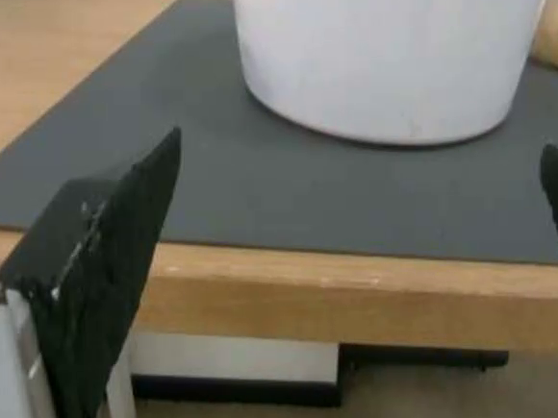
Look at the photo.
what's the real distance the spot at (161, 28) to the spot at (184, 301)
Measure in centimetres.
29.6
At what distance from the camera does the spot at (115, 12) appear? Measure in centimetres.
49.8
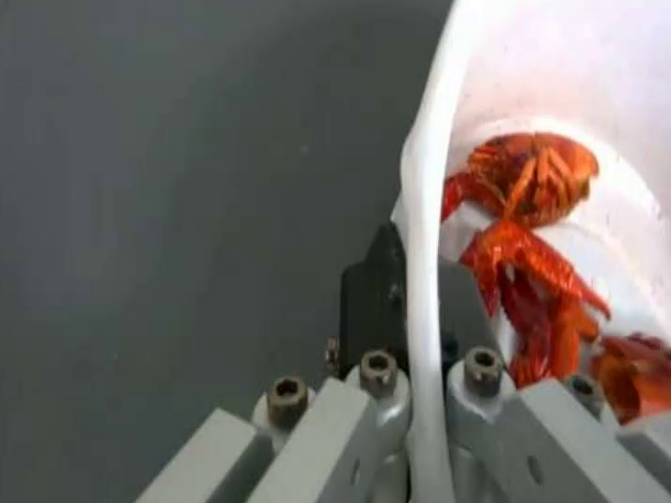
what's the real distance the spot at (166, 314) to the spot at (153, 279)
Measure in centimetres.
1.1
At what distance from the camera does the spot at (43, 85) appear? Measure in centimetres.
18.5
